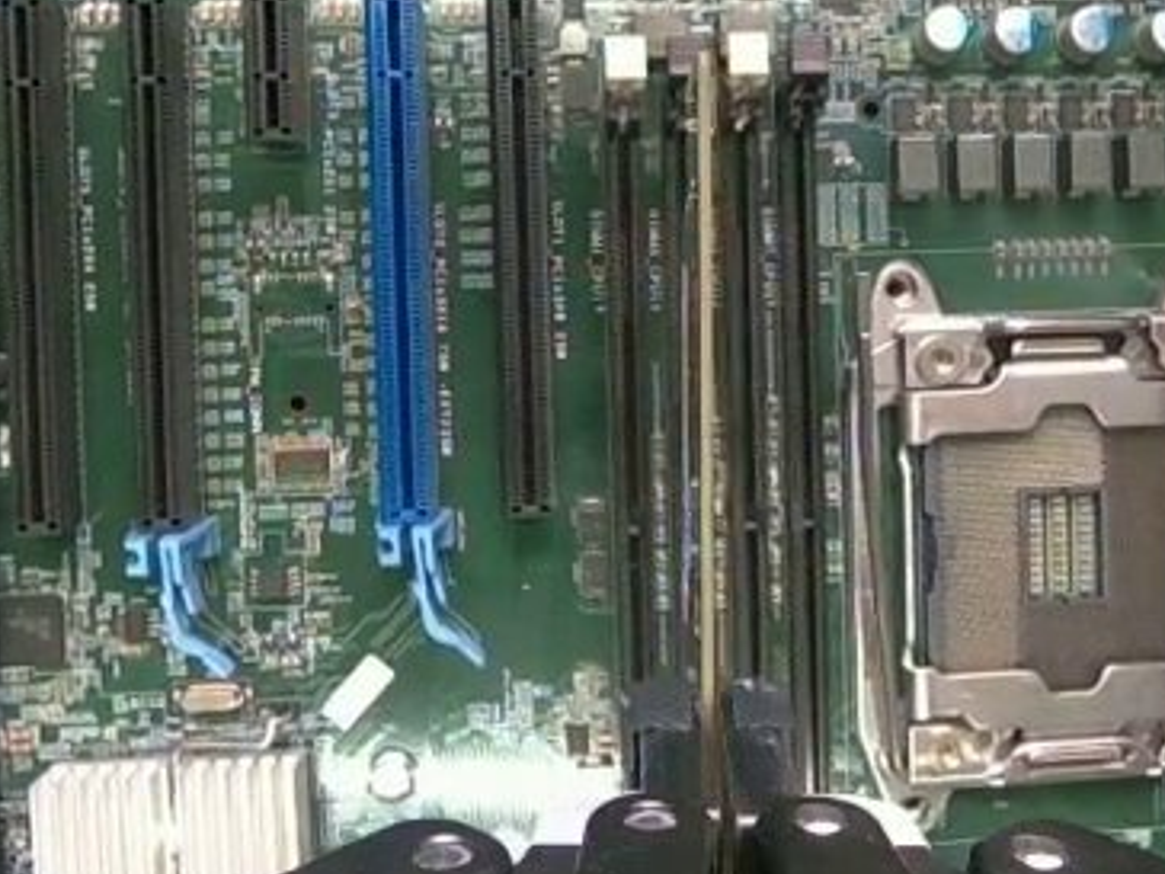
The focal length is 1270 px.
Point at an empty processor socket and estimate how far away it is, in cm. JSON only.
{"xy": [1060, 523], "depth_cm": 22.9}
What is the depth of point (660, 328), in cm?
22.4
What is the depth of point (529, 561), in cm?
22.4
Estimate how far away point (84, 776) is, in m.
0.212
